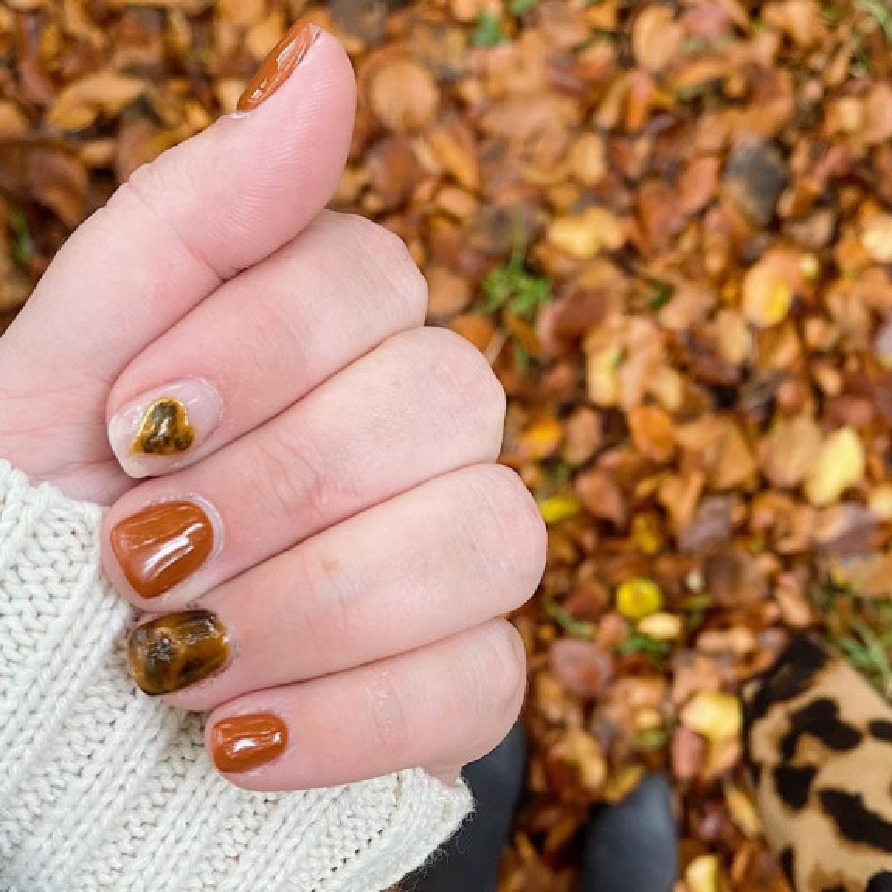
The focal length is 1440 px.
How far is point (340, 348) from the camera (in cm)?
18.1
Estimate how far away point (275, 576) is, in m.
0.18
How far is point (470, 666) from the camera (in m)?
0.19
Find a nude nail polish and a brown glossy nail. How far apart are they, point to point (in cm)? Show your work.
Nude nail polish: at (165, 427), depth ≈ 16.9 cm
Brown glossy nail: at (162, 545), depth ≈ 17.0 cm
Offset in the image plane ≈ 1.4 cm
Depth offset = 17.0 − 16.9 = 0.1 cm
Distance = √(offset in the image plane² + depth offset²) = √(1.4² + 0.1²) = 1.4 cm
